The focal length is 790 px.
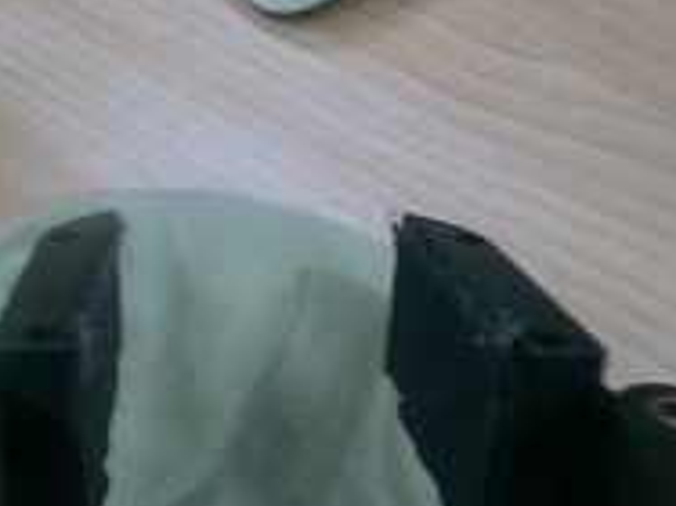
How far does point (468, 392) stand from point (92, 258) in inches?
1.71

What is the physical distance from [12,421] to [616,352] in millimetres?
125

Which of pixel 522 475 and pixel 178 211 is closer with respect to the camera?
pixel 522 475

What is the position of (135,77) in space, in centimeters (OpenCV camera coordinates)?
(-5.0, -4.3, 18.7)

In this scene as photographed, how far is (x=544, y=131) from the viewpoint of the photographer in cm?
18.8

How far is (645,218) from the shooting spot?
0.179m

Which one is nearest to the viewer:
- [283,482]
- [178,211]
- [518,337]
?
[518,337]

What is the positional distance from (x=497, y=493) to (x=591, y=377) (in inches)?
0.55

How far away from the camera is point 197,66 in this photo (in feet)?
0.624

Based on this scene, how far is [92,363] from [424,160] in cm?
11.8

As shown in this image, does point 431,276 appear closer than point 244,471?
Yes

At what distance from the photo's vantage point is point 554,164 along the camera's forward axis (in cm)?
18.4

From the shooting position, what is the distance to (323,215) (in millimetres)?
172

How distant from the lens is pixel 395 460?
5.33 inches

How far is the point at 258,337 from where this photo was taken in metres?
0.148

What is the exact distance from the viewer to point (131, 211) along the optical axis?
16.4 cm

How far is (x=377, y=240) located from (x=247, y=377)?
0.044 meters

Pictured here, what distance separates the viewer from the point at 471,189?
179 mm

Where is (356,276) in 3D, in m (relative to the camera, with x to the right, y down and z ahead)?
(0.003, 0.005, 0.160)

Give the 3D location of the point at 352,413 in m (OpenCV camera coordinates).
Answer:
(0.002, 0.028, 0.139)

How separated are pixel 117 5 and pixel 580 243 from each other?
0.412 feet

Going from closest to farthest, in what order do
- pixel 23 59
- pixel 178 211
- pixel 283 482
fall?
pixel 283 482 < pixel 178 211 < pixel 23 59

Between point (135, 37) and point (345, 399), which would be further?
point (135, 37)
